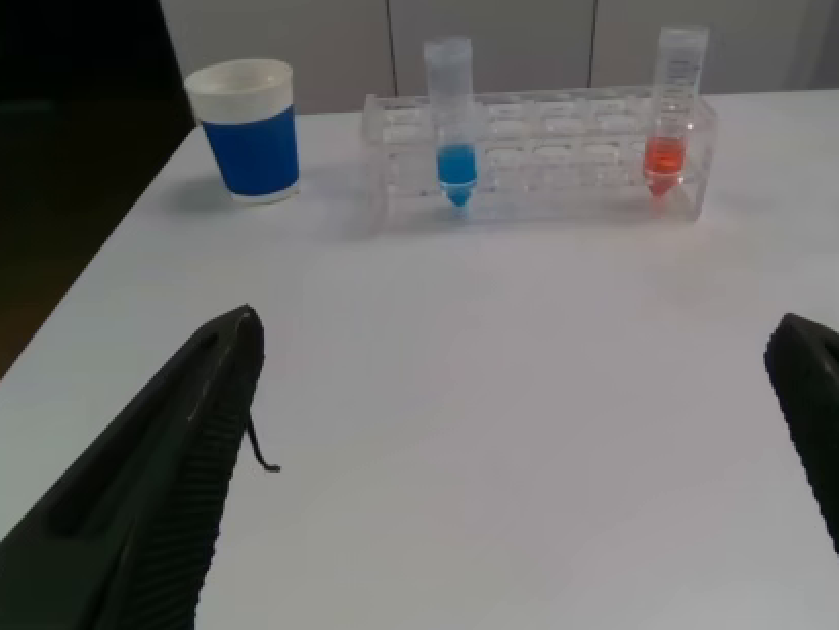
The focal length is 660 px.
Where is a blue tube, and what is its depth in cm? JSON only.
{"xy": [455, 140], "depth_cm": 45.0}
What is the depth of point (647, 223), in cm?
47.1
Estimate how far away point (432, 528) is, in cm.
29.0
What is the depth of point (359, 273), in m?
0.442
